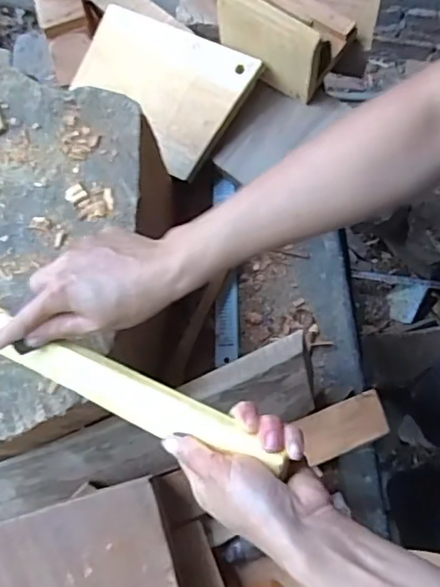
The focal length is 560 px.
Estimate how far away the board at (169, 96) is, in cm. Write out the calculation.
Edge pixels: (85, 55), (230, 123)
Actual size ≈ 21.5 cm
Size in the image = √((230 - 85)² + (123 - 55)²) = 160 px
Depth = focal length · actual size / size in the image = 560 · 21.5 / 160 = 75.2 cm
